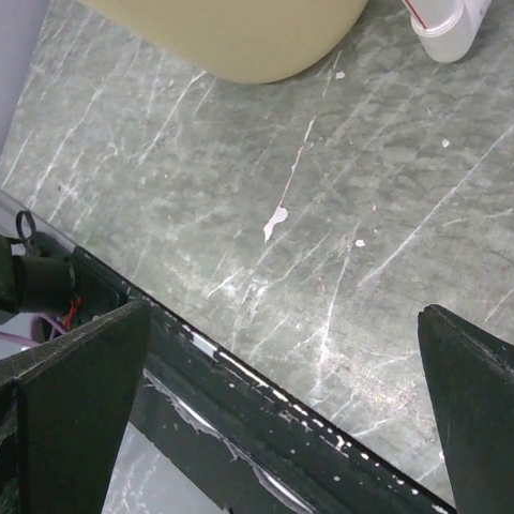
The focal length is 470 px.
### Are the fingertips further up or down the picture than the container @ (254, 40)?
down

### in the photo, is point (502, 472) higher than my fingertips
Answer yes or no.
no

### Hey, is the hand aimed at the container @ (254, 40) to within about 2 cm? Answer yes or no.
no

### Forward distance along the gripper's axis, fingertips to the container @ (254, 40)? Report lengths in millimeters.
258

